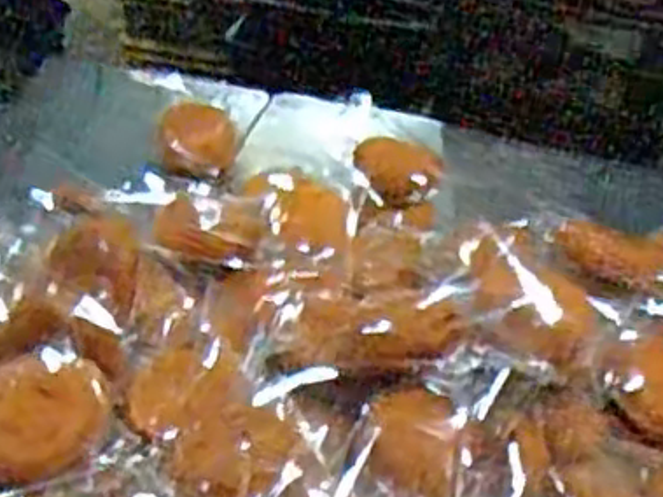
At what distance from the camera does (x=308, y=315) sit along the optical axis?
0.875m

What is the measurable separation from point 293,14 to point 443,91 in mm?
380

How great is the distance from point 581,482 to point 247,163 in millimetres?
594

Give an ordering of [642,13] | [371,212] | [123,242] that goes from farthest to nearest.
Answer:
[642,13] → [371,212] → [123,242]

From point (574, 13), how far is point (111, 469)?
3.130 ft

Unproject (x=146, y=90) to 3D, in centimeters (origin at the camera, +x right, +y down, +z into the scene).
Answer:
(-23.8, -20.2, 136.2)

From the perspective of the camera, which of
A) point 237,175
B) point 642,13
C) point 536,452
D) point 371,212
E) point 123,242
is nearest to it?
point 536,452

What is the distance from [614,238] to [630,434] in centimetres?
22.5

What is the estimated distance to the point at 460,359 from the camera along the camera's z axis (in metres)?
0.792

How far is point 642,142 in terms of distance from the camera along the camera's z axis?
4.580ft

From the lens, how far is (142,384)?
796 mm

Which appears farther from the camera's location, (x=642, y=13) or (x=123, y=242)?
(x=642, y=13)

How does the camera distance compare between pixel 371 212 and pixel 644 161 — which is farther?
pixel 644 161

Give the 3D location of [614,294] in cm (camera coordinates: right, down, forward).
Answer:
(26.4, 4.4, 95.8)

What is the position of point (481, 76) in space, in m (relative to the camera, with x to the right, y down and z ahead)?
(0.213, -0.242, 1.480)

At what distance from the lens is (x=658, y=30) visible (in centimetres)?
135.7

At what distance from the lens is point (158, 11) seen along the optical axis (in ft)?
8.402

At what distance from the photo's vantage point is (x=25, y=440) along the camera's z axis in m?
0.701

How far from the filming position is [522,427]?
0.795m

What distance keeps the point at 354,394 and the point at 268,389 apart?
0.066 metres

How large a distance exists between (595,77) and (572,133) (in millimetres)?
79

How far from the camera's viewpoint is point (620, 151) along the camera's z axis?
4.625ft

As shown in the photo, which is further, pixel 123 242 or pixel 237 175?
pixel 237 175
